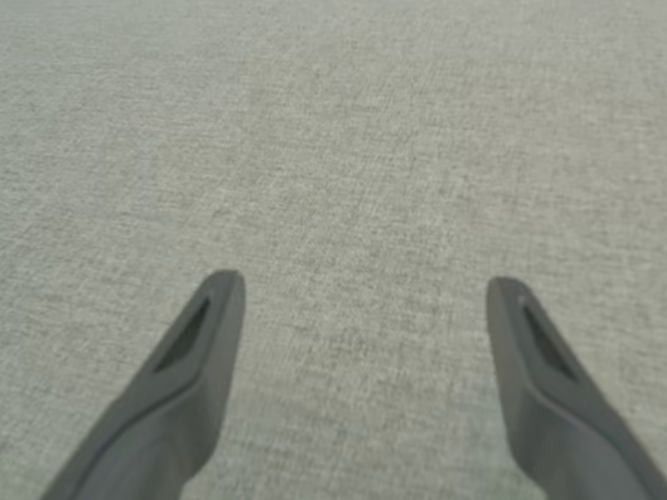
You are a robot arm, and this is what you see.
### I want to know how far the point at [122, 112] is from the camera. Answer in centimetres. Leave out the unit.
21.5

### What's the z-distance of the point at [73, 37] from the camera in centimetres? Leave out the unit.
27.2

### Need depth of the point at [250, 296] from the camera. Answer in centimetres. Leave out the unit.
14.7

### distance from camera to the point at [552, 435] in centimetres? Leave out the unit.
7.7

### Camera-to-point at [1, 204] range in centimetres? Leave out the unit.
18.6

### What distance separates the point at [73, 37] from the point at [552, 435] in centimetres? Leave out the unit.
26.7

